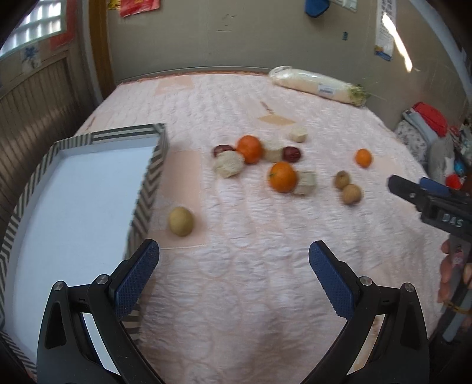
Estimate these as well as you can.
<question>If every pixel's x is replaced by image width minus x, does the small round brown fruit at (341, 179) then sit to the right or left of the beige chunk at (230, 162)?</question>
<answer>left</answer>
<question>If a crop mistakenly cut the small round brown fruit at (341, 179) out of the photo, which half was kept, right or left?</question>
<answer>left</answer>
